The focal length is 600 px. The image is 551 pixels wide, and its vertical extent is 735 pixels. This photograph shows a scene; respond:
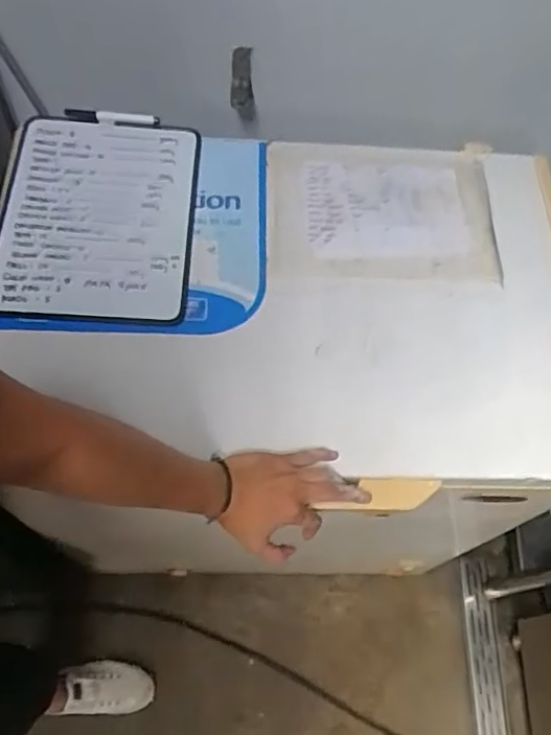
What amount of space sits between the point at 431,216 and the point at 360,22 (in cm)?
28.0

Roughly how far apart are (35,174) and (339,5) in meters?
0.44

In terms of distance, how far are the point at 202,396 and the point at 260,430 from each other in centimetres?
8.0

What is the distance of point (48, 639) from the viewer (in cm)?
123.9

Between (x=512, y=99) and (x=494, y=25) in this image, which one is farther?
(x=512, y=99)

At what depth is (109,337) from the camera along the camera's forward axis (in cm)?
69.7

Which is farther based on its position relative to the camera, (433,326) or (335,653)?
(335,653)

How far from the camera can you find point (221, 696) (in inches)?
47.27

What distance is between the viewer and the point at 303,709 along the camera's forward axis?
1.17m

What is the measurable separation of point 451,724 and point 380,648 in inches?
7.55

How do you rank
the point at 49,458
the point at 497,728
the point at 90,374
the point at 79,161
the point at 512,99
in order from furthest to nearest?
the point at 497,728 → the point at 512,99 → the point at 79,161 → the point at 90,374 → the point at 49,458

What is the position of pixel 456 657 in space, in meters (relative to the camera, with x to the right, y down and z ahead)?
(0.370, 0.594, 1.198)

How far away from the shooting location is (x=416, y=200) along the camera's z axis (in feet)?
2.69

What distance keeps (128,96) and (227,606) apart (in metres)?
1.02

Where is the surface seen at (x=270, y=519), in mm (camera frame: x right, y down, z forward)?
(-5, 152, 591)

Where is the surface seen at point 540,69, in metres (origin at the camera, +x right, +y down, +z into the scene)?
(0.427, -0.478, 1.009)

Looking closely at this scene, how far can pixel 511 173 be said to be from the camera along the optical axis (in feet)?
2.81

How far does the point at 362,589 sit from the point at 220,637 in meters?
0.32

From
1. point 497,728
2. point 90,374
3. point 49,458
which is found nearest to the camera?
point 49,458

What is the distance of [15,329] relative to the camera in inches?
26.82

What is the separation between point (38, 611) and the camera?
4.094 feet

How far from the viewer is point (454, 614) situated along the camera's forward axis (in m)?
1.22

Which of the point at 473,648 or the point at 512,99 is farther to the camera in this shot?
the point at 473,648
